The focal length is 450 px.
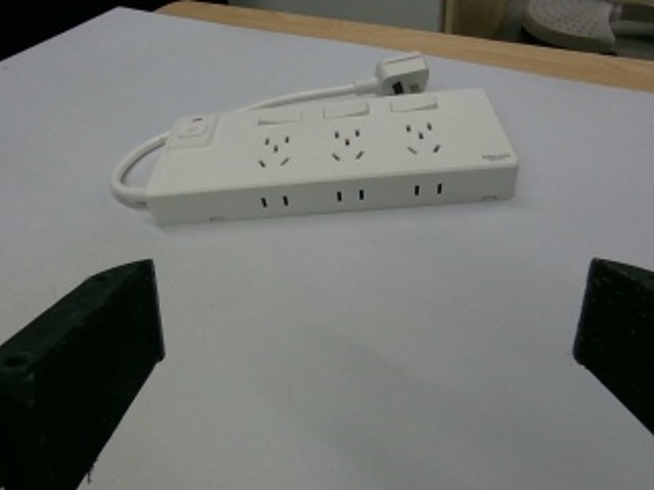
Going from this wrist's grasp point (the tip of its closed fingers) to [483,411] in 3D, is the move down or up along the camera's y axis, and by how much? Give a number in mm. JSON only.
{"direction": "down", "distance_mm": 58}

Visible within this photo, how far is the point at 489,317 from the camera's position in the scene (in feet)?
0.659

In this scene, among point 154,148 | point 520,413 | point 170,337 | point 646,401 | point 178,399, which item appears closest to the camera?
point 646,401

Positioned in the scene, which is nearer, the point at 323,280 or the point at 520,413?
the point at 520,413

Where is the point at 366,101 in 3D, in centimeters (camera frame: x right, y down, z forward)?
(2.7, -9.7, 29.8)

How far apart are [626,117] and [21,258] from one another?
39.7cm

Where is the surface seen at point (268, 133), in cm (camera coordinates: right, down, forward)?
(-3.7, -7.1, 28.4)

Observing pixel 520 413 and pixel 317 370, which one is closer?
pixel 520 413

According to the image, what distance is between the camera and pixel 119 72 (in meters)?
0.442

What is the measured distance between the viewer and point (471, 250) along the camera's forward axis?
23.0cm

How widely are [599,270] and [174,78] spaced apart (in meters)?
0.417

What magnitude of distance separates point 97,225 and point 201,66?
22.2 centimetres

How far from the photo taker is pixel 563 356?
7.25 inches

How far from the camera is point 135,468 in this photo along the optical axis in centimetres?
17.2

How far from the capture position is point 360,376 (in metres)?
0.188

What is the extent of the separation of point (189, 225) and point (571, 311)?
0.687 feet

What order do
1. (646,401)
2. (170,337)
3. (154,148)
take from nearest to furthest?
1. (646,401)
2. (170,337)
3. (154,148)

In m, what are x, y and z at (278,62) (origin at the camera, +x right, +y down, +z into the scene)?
(-0.045, -0.171, 0.413)

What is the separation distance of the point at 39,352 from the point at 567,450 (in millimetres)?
171

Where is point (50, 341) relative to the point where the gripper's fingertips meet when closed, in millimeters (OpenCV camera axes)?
(-48, 8, -49)

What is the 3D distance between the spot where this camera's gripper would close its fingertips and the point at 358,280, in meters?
0.113

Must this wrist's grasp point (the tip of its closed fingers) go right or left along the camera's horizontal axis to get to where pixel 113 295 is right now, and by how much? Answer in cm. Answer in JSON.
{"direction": "left", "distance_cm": 4.6}

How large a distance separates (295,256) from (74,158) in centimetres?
21.4

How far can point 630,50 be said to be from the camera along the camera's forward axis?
1.592 m

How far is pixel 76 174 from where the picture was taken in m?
0.323

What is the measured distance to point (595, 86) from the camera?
326 mm
